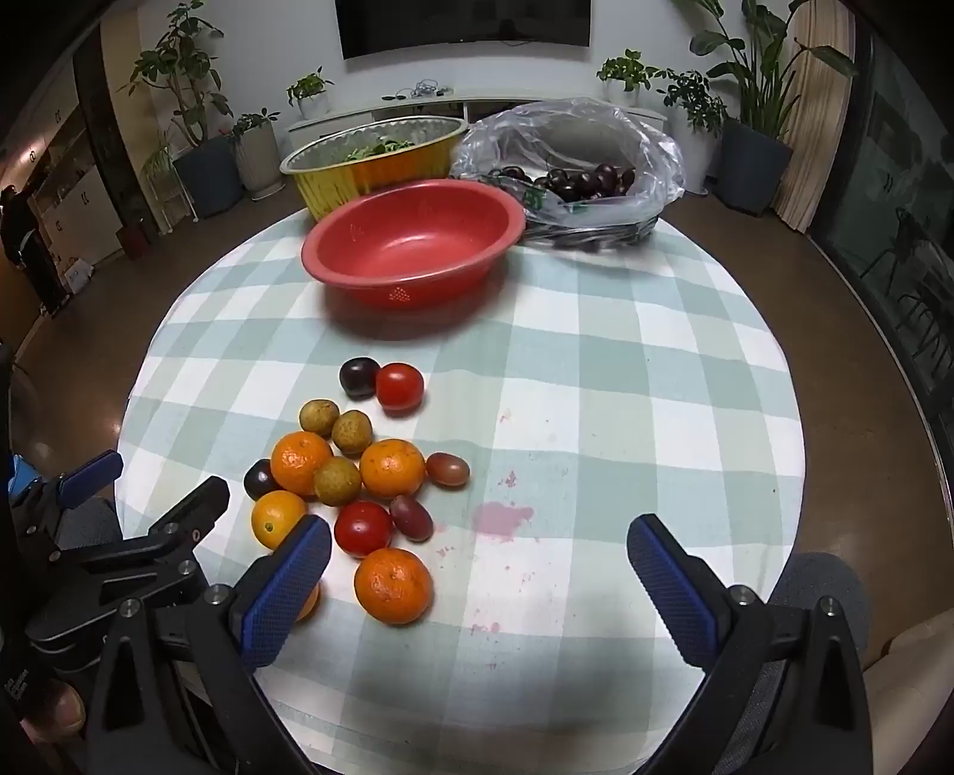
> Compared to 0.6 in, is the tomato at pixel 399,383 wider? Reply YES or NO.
YES.
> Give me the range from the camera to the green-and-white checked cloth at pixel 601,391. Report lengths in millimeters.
246 mm.
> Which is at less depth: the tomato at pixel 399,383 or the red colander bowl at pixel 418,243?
The tomato.
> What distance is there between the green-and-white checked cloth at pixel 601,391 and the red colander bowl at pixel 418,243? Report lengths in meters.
0.247 m.
